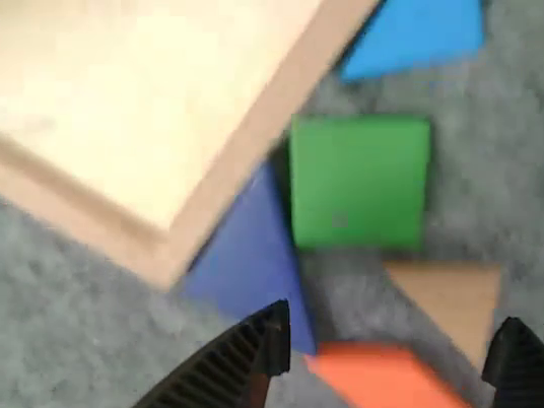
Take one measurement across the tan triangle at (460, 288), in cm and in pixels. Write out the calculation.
True size: about 2.4 cm
Edge pixels: (430, 318), (487, 263)
Apparent size = sqrt((487 - 430)^2 + (318 - 263)^2) = 79 px
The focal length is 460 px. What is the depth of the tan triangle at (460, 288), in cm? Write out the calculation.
Depth = focal length * true size / apparent size = 460 * 2.4 / 79 = 14.0 cm
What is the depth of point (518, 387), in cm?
9.2
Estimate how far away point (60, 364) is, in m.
0.156
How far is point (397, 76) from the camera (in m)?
0.118
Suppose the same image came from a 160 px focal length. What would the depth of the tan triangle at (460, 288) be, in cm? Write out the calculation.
Depth = focal length * true size / apparent size = 160 * 2.4 / 79 = 4.9 cm
